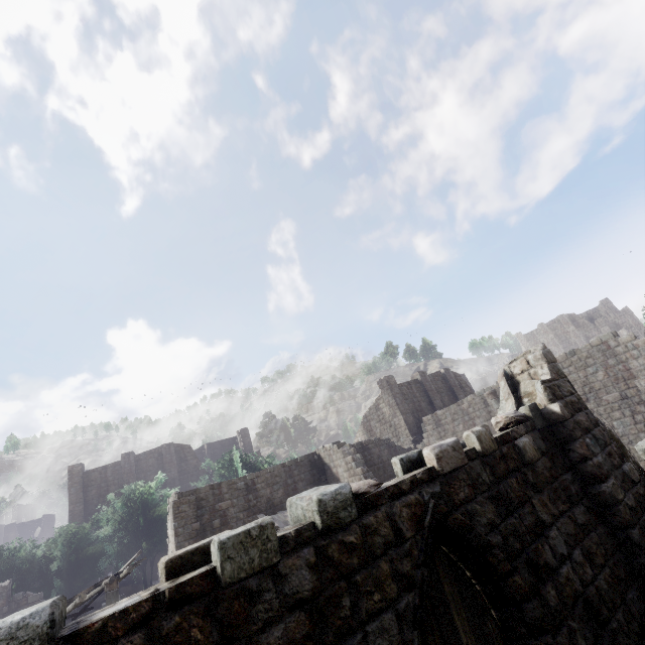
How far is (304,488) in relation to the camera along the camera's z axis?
902 inches

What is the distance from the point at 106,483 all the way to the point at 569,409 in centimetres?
4449

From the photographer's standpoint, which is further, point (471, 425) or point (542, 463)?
point (471, 425)

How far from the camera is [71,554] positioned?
2564cm

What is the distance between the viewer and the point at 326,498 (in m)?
3.35

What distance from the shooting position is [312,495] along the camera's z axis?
11.1ft

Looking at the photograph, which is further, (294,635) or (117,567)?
(117,567)

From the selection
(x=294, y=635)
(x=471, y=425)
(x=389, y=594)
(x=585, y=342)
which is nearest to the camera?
(x=294, y=635)

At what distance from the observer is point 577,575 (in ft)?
15.3

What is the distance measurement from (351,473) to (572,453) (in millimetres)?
17133

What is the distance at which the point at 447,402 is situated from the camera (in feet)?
115

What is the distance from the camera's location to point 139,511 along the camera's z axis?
29250mm

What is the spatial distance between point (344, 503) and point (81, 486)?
144 ft

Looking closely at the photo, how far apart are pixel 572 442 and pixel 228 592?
633 centimetres

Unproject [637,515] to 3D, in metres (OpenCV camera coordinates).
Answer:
(5.40, 3.31, 5.53)

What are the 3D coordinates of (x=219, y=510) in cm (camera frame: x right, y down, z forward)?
(-635, 1156, 1983)

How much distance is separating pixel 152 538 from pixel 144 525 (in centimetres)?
138

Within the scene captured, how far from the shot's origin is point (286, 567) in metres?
2.96

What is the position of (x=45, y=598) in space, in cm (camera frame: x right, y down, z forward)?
(-2068, 2061, 2411)

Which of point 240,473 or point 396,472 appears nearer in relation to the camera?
point 396,472

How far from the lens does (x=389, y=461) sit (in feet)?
89.5

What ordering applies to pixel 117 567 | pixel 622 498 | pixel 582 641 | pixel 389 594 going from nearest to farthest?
pixel 389 594 < pixel 582 641 < pixel 622 498 < pixel 117 567

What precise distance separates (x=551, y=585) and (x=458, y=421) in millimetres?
22584
